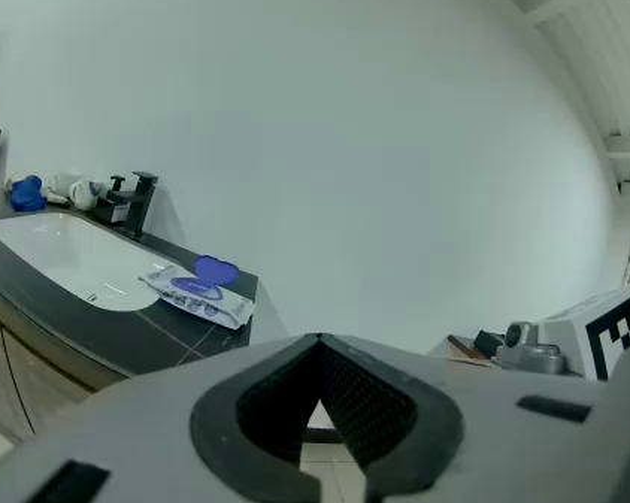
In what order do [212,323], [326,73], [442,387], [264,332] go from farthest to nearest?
[264,332]
[326,73]
[212,323]
[442,387]

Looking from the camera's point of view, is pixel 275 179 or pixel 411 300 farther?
pixel 411 300

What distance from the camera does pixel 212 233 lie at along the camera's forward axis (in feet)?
2.164

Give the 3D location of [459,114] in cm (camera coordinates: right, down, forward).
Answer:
(53.4, -49.4, 65.4)

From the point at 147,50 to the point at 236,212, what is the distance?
0.630 metres

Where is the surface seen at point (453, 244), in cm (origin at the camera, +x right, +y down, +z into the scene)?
(54.4, -2.2, 80.9)

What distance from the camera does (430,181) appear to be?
71.3 cm

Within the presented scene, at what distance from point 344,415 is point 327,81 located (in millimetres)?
773

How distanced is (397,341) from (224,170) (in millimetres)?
914

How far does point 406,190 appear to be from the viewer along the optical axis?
0.711 m

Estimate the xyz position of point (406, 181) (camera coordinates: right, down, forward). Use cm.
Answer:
(31.0, -23.2, 70.2)

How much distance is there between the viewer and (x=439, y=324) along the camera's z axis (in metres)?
0.916

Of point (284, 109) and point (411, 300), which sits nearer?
point (284, 109)

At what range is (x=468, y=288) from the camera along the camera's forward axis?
0.892m

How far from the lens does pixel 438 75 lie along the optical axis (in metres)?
0.604

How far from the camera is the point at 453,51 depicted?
580 millimetres

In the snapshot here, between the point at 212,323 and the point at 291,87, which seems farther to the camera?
the point at 291,87

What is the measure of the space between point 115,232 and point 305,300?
0.624 meters

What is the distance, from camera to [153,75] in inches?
19.01

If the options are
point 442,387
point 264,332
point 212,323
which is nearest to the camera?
point 442,387

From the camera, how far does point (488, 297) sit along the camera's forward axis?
0.935m

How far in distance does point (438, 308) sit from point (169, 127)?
46.84 inches

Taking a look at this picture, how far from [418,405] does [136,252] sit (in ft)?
2.285
